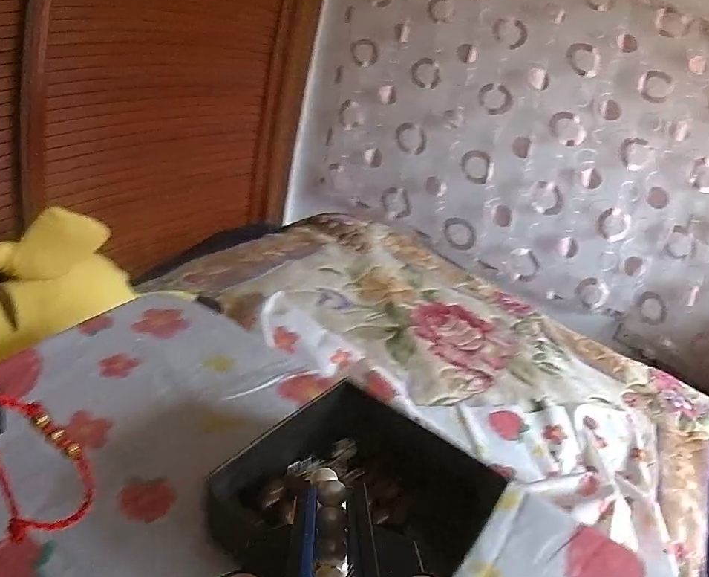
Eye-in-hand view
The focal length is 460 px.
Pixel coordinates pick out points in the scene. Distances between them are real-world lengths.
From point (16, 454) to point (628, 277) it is 206 centimetres.
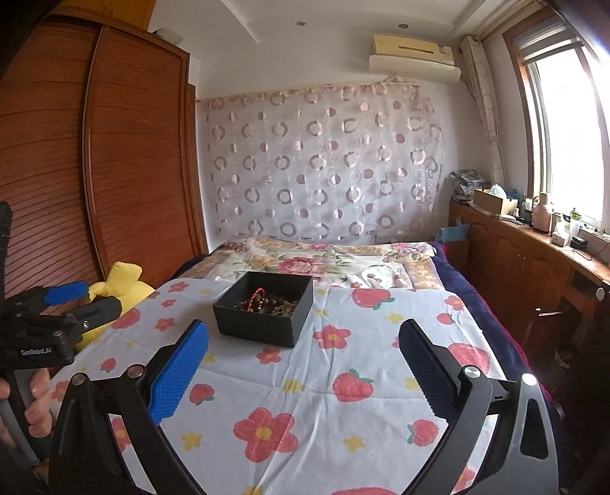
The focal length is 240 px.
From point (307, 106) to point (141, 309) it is 208 centimetres.
